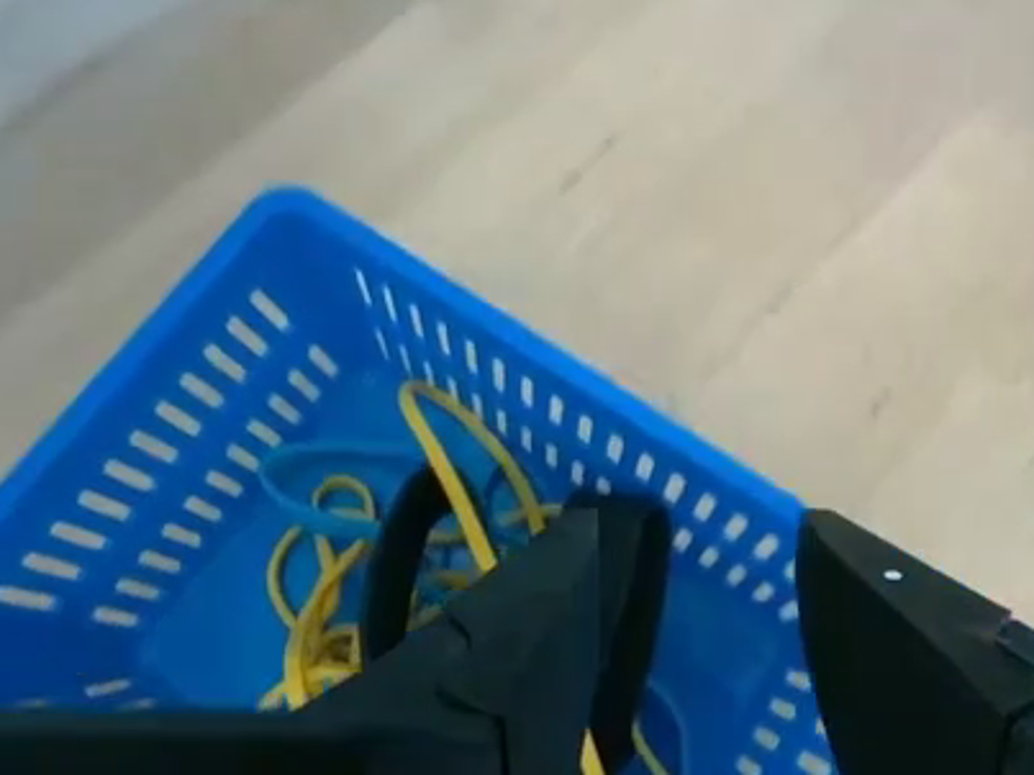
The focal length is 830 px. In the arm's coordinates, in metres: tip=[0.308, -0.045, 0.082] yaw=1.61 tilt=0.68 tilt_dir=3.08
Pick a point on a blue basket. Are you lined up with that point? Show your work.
Blue basket: at (175, 524)
Going straight down, the gripper lands at: (650, 592)
Error right in the picture: about -0.101 m
Error up in the picture: about 0.016 m
Picture right, in the arm's axes = (cos(yaw), sin(yaw)) = (cos(1.61), sin(1.61)) = (-0.039, 0.999)
Picture up, in the arm's axes = (-sin(yaw), cos(yaw)) = (-0.999, -0.039)
Move = error right * picture right + error up * picture up = -0.101 * (-0.039, 0.999) + 0.016 * (-0.999, -0.039) = (-0.012, -0.102) m
Target = tip + move = (0.308, -0.045) + (-0.012, -0.102) = (0.296, -0.147) m
Length of the move = sqrt((-0.012)^2 + (-0.102)^2) = 0.103 m
Lined up (within 0.02 m)? 0.103 >= 0.02, so no
